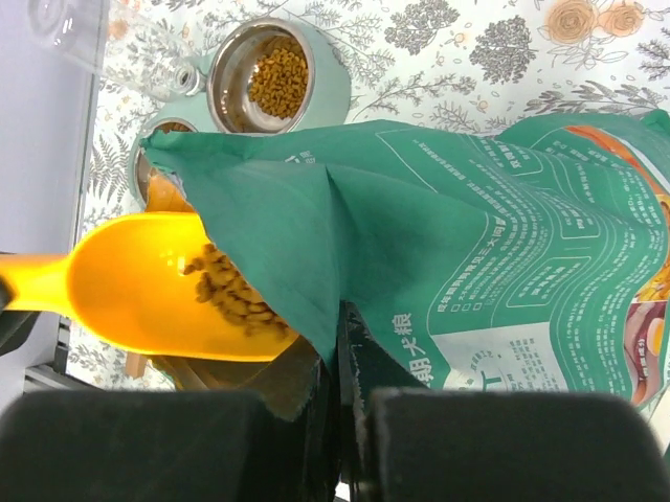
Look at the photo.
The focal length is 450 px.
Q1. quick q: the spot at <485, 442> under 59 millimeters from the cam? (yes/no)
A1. Yes

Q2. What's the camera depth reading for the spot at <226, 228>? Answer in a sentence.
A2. As far as I can tell, the spot at <226, 228> is 120 millimeters from the camera.

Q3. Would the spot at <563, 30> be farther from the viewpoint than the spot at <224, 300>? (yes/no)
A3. Yes

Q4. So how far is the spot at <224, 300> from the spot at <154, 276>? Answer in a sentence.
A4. The distance separating the spot at <224, 300> and the spot at <154, 276> is roughly 32 millimeters.

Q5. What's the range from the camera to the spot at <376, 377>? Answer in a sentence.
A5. In camera coordinates, the spot at <376, 377> has a depth of 85 millimeters.

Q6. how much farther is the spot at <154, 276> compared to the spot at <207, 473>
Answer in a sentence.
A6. Relative to the spot at <207, 473>, the spot at <154, 276> is further back by 157 millimeters.

